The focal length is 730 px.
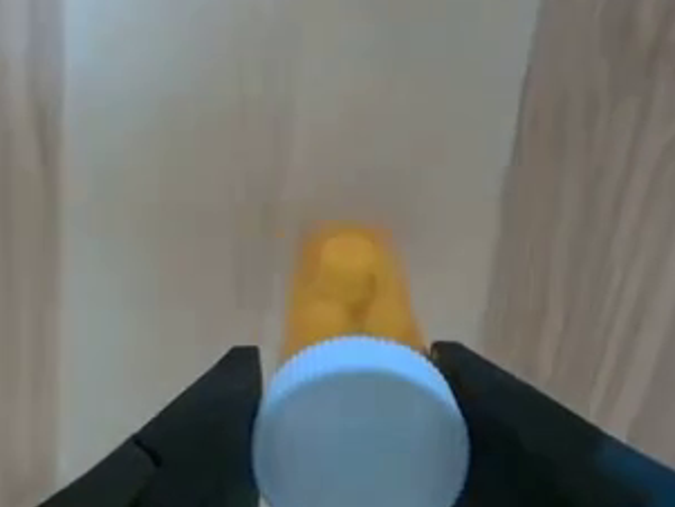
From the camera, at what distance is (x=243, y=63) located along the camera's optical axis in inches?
5.30

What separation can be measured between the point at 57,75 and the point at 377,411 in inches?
3.58

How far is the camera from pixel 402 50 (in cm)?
13.7

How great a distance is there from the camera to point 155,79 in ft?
0.438

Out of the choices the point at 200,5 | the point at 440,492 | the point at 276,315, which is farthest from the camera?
the point at 276,315

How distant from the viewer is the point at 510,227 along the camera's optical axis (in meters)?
0.151

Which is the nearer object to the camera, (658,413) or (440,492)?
(440,492)

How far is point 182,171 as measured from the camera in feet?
0.459

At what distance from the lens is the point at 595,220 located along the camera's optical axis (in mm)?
153

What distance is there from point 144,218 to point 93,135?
19 millimetres

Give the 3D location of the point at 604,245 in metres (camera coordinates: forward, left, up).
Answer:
(0.155, -0.055, 0.002)

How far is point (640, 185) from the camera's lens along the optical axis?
152 millimetres

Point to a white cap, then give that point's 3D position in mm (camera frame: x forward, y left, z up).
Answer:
(359, 438), at (82, -2, -21)

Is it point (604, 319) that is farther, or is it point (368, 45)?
point (604, 319)

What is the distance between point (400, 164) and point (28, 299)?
0.081m

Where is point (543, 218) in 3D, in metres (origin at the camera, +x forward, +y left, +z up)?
(0.152, -0.041, 0.007)

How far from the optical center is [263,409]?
0.269 feet

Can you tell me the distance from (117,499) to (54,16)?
0.323ft
